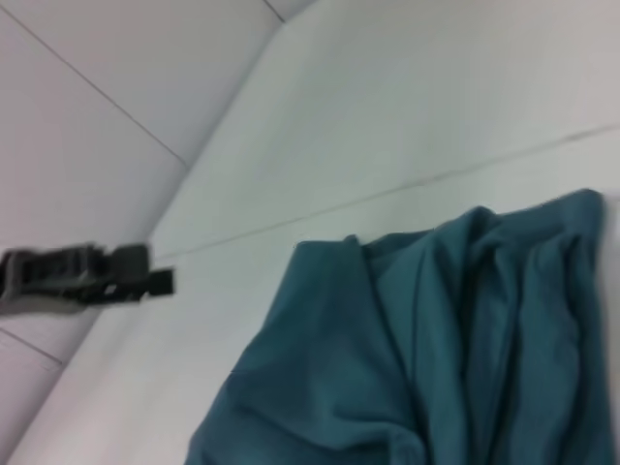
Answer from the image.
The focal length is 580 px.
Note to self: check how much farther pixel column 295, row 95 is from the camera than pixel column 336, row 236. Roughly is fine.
33 cm
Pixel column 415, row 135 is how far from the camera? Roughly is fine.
55 cm
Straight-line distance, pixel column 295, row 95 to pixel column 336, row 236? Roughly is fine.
39 cm
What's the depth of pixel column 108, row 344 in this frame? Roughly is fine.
79 cm
